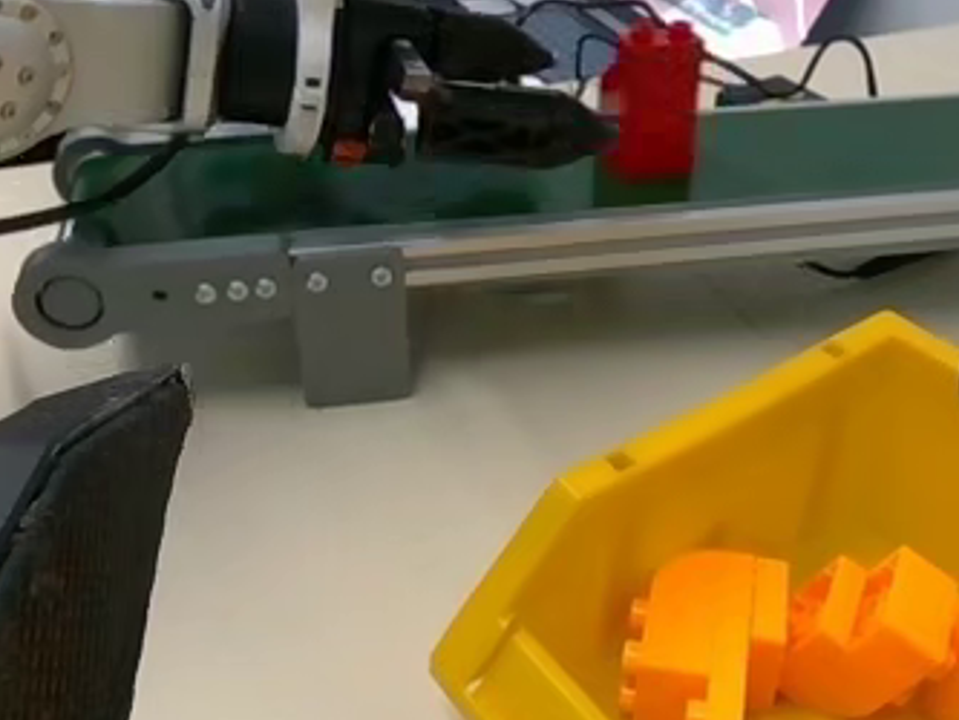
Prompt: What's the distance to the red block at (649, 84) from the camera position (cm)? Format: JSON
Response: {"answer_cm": 45.6}

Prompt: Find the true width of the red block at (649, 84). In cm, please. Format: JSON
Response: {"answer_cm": 3.7}

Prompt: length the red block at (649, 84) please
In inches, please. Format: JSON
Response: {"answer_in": 2.4}

